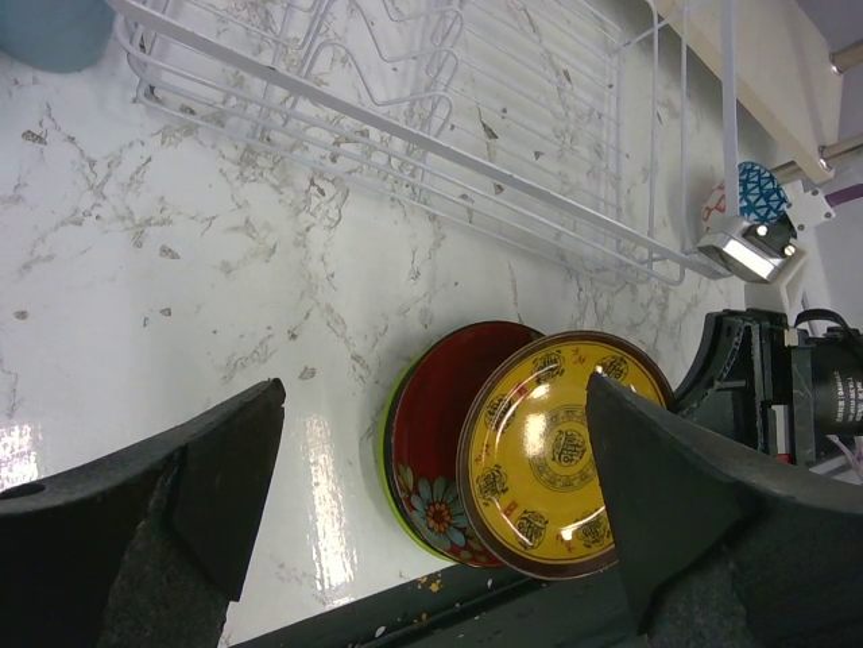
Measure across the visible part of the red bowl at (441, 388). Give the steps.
Actual span: about 13.9 cm
Edge pixels: (435, 548), (474, 324)
Span in the image = sqrt((474 - 435)^2 + (548 - 324)^2) = 227 px
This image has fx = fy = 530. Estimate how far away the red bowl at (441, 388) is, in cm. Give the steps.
Distance from the camera = focal length * actual span / span in the image = 530 * 13.9 / 227 = 32.5 cm
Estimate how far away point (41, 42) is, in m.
0.257
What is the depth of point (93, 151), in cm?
28.6
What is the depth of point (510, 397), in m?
0.308
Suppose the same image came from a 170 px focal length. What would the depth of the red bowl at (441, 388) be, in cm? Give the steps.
Distance from the camera = focal length * actual span / span in the image = 170 * 13.9 / 227 = 10.4 cm
